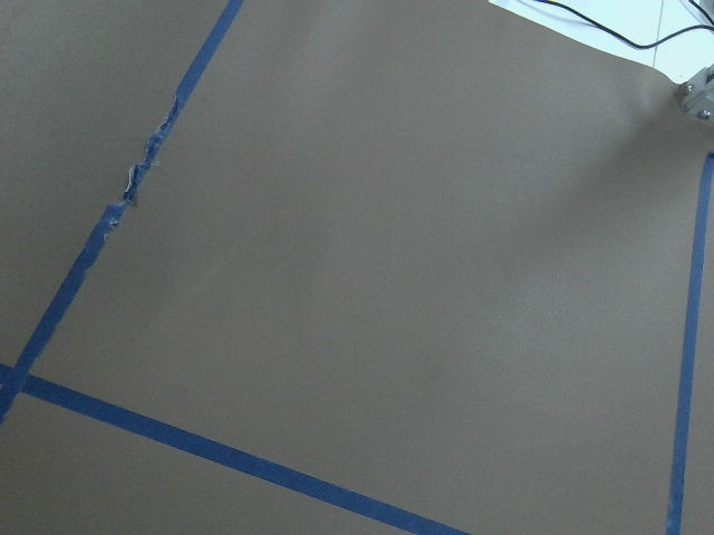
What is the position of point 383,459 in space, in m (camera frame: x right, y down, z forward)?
(0.015, 0.111, 0.304)

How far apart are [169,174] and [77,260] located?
7.6cm

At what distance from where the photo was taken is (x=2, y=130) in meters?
0.321

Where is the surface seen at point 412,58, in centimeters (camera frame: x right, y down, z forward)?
(4.2, -16.4, 40.2)

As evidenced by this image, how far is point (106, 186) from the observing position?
32.3cm

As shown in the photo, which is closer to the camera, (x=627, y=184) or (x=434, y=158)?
(x=434, y=158)

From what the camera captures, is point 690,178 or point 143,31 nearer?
point 143,31

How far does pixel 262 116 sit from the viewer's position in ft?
1.182

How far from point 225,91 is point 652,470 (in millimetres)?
380

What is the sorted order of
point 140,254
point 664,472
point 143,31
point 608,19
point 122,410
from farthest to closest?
point 608,19 > point 143,31 > point 664,472 > point 140,254 > point 122,410

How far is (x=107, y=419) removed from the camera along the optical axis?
0.283 meters

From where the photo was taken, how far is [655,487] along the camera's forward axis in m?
0.331

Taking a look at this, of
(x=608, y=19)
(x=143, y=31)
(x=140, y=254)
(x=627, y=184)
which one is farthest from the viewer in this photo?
(x=608, y=19)

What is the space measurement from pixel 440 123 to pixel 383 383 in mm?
199

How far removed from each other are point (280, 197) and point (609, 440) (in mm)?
266

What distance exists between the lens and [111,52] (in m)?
0.352

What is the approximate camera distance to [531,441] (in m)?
0.324

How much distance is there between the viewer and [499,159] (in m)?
0.388

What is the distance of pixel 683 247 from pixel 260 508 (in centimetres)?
35.5

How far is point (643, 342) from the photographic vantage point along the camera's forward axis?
363 mm

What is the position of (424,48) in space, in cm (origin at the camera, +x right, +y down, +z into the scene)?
(5.3, -17.5, 40.7)

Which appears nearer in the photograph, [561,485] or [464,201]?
[561,485]

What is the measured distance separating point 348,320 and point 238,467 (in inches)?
4.19
